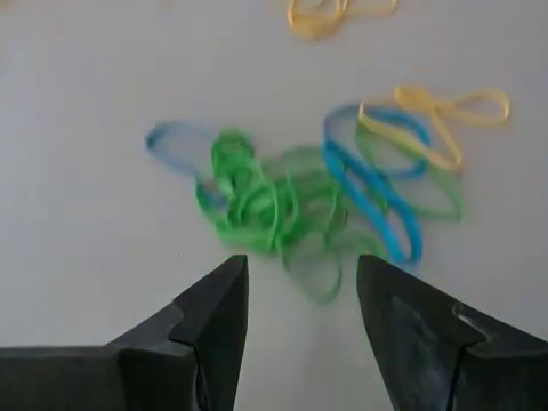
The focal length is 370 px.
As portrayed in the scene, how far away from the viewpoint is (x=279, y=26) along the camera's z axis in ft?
0.91

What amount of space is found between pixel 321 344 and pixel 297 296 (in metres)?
0.03

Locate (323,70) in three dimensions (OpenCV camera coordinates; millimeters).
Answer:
(34, -94, 257)

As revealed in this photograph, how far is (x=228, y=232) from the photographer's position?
0.20 meters

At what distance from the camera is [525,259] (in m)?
0.19

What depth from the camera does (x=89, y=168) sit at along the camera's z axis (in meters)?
0.24

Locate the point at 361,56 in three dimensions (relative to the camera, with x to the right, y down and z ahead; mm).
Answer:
(61, -104, 259)

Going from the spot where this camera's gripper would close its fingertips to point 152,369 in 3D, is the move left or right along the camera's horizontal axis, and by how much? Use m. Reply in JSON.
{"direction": "left", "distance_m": 0.023}

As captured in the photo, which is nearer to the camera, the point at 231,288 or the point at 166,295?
the point at 231,288

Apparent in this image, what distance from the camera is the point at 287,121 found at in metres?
0.24

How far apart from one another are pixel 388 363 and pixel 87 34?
32.6cm

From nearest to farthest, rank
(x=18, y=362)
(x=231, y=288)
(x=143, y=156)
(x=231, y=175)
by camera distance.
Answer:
(x=18, y=362), (x=231, y=288), (x=231, y=175), (x=143, y=156)

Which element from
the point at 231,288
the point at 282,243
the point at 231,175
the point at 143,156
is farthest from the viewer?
the point at 143,156

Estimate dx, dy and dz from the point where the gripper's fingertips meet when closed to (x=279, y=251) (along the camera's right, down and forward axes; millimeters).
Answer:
(-6, 4, 85)

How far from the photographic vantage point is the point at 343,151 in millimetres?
225

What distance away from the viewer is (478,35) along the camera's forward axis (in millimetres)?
257

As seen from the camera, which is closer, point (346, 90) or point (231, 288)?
point (231, 288)

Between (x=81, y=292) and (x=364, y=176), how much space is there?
6.90 inches

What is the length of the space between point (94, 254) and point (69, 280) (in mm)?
20

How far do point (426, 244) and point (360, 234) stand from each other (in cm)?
3.6

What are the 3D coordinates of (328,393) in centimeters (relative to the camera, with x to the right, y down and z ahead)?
(2.6, 9.0, 17.5)

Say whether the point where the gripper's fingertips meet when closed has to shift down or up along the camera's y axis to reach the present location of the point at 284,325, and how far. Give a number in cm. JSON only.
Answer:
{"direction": "down", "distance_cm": 4.2}

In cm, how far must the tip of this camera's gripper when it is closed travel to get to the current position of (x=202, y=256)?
11.1

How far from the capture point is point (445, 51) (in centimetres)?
25.4

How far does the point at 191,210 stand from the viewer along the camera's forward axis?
221 mm

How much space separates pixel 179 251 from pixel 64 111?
0.479 ft

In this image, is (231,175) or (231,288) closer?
(231,288)
